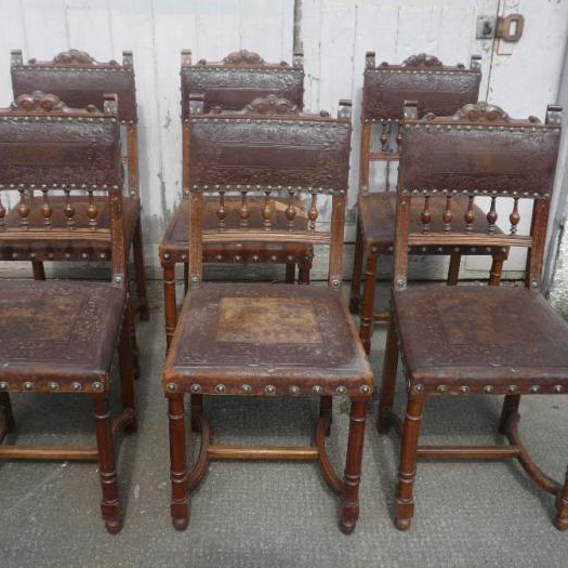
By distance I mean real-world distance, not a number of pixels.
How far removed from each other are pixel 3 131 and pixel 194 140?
61cm

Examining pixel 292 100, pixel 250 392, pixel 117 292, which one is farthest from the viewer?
pixel 292 100

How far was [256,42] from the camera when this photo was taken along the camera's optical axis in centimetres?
306

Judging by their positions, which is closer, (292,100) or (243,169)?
(243,169)

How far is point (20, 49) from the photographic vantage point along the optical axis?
2969 millimetres

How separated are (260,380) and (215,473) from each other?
713 mm

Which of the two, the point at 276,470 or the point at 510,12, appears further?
the point at 510,12

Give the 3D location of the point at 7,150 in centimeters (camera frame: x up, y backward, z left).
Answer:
(43, -205, 90)

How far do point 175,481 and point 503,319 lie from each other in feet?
3.77

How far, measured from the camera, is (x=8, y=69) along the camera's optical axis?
121 inches

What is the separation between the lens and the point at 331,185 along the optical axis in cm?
209

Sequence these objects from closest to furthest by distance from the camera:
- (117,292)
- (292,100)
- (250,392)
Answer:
(250,392), (117,292), (292,100)

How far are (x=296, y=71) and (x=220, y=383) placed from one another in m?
1.53

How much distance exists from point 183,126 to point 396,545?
1.87 m

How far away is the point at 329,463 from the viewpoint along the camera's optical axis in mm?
2239

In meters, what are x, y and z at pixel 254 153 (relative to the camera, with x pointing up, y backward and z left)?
(0.43, -2.05, 0.09)

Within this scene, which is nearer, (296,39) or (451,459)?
(451,459)

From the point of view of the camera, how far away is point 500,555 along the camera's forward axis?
204 cm

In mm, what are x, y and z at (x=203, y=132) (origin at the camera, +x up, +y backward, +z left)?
(487, -2031, 258)

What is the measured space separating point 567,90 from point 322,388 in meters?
2.18

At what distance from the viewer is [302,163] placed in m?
2.07

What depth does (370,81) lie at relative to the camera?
2851 mm

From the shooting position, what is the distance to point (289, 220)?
88.3 inches
